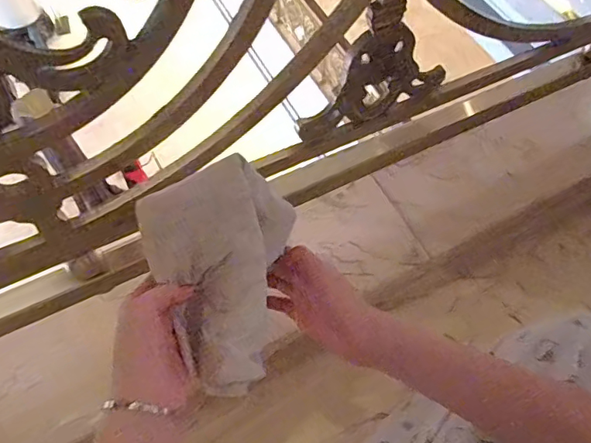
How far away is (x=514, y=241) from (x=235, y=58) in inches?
20.97

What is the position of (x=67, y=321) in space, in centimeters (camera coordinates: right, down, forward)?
(-25.7, 11.3, 57.6)

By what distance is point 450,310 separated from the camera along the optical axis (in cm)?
64.9

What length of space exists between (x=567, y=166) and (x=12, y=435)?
83.6 cm

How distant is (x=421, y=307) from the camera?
63.4cm

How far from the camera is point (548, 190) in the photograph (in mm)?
730

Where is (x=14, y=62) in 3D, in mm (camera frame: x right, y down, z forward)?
(-157, -89, 287)

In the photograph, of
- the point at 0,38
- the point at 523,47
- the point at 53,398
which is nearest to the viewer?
the point at 0,38

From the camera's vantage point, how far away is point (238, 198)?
0.386 metres

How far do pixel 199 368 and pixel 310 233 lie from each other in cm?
27.8

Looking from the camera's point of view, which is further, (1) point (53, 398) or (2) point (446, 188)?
(2) point (446, 188)

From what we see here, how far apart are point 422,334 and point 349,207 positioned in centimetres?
19.1

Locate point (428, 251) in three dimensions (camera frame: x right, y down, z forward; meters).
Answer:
(0.177, 0.040, 0.642)

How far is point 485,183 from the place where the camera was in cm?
70.9

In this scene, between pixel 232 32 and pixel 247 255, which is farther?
pixel 247 255

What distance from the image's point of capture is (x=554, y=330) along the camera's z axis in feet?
1.422

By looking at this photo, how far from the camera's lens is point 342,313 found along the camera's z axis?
1.383 ft

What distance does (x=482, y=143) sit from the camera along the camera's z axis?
27.82 inches

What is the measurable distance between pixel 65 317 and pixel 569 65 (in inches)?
27.53

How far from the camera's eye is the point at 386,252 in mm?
630

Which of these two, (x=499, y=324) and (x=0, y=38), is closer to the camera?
(x=0, y=38)

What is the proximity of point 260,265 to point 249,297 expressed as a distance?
0.087 feet

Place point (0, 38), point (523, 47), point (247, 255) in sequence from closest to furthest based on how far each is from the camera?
point (0, 38)
point (247, 255)
point (523, 47)
